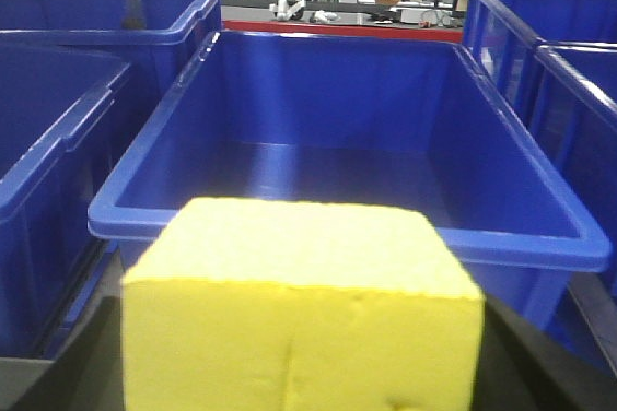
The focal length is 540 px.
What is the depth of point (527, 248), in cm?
37.7
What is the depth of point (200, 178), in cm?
69.0
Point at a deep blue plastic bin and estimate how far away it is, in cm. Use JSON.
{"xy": [515, 16], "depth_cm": 99.2}
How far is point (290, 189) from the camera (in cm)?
70.3
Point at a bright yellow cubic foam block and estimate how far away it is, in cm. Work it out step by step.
Pixel: (299, 332)
Edge pixels: (123, 331), (480, 331)
Span in the image = 480 − 123 = 357 px
Physical span ≈ 5.1 cm
Depth = focal length × physical span / span in the image = 540 × 5.1 / 357 = 7.7 cm
